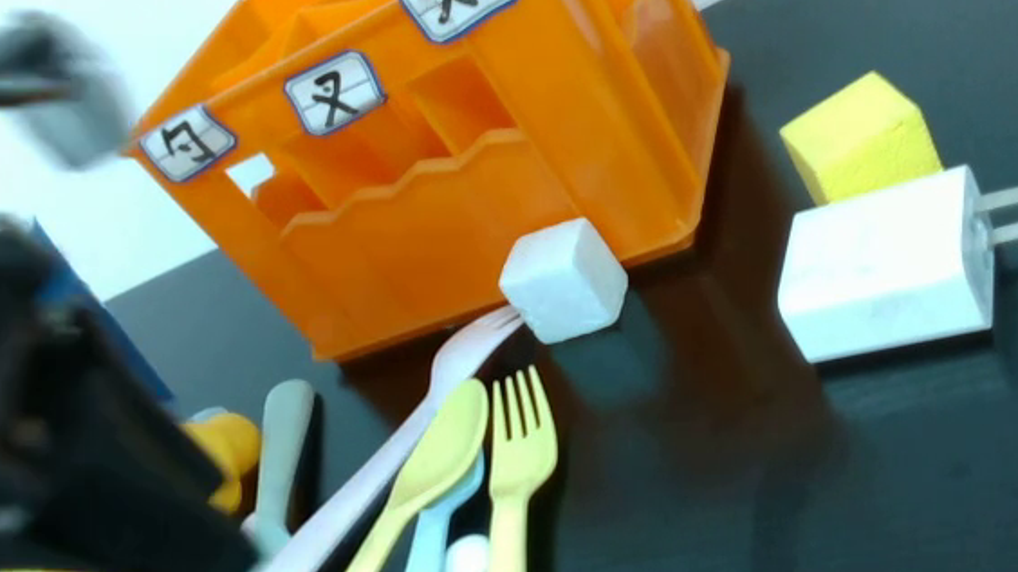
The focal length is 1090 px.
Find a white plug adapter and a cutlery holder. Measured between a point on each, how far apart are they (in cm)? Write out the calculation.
White plug adapter: at (885, 269), depth ~ 31.8 cm
Cutlery holder: at (499, 130), depth ~ 40.5 cm
Difference across the image ~ 12.9 cm
Depth difference = 40.5 - 31.8 = 8.7 cm
Distance = sqrt(difference across the image**2 + depth difference**2) = sqrt(12.9**2 + 8.7**2) = 15.6 cm
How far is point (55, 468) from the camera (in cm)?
27.4
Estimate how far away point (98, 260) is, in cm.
72.8
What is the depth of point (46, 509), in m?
0.28
